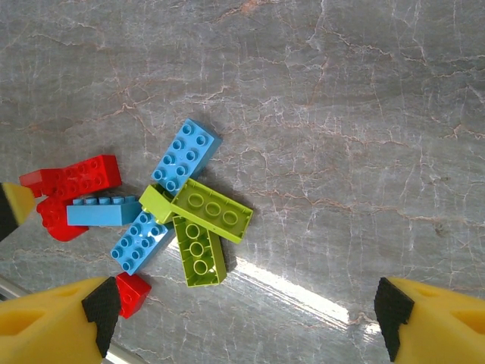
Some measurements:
Suppose the image is mirrored so that its top and bottom trade places. Is the light blue lego at (145, 236) then on the right or left side? Answer: Left.
If each object's y is its pixel distance from the top edge of the image, which is nearer zero, the light blue lego at (145, 236) or the blue brick at (195, 143)? Answer: The blue brick.
